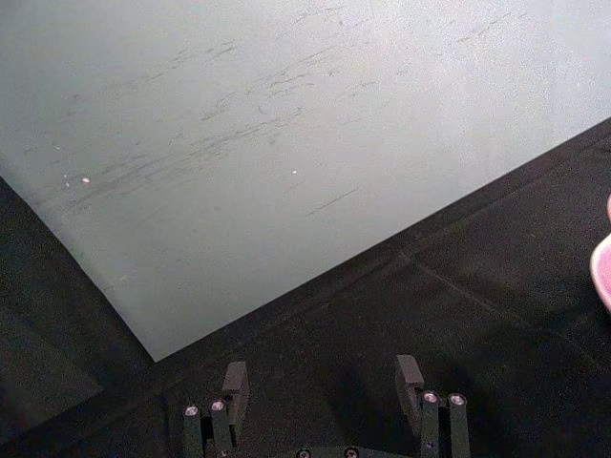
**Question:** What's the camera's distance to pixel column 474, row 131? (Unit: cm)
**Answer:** Estimated at 83.0 cm.

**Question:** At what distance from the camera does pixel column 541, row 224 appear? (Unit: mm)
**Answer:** Depth: 391 mm.

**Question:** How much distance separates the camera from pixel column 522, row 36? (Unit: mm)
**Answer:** About 798 mm from the camera.

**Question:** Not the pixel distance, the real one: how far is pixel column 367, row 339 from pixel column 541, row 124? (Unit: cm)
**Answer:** About 83.3 cm, straight-line.

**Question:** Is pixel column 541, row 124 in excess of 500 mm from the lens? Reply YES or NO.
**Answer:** YES

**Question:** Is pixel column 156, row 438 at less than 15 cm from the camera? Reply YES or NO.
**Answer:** NO

